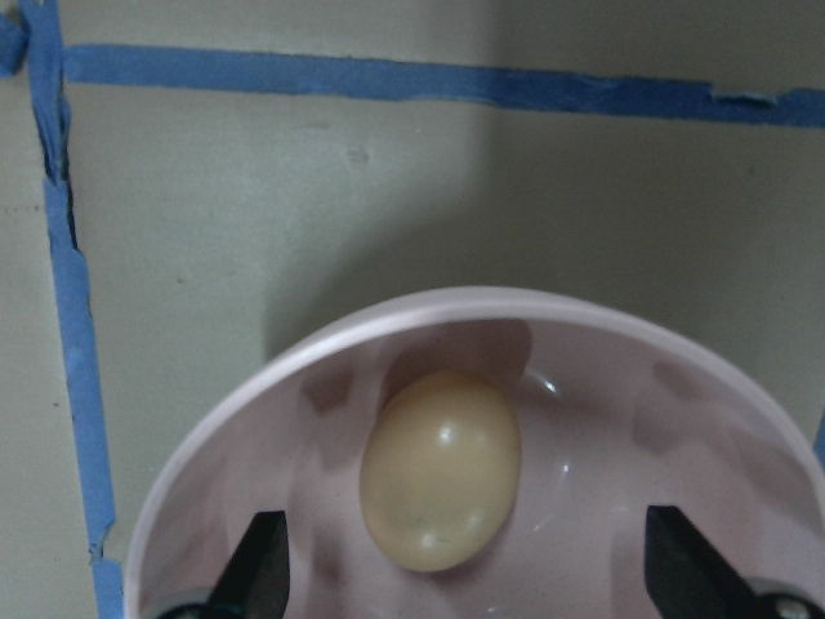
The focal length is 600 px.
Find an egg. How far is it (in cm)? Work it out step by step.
Pixel: (441, 471)
Edges: (416, 571), (466, 371)
Span in pixels = sqrt((466 - 416)**2 + (571 - 371)**2) = 206 px
Real span ~ 5.7 cm
Distance from the camera = focal length * real span / span in pixels = 600 * 5.7 / 206 = 16.6 cm
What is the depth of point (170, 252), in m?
0.17
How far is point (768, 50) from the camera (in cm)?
15.6
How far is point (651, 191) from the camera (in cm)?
16.7
